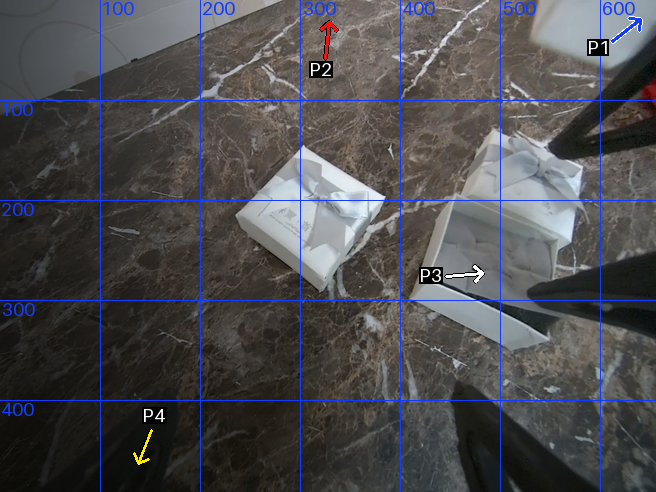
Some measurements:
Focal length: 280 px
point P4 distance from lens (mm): 75
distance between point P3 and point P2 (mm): 343
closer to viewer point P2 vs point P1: point P1
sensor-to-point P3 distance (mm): 170
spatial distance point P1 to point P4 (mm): 175
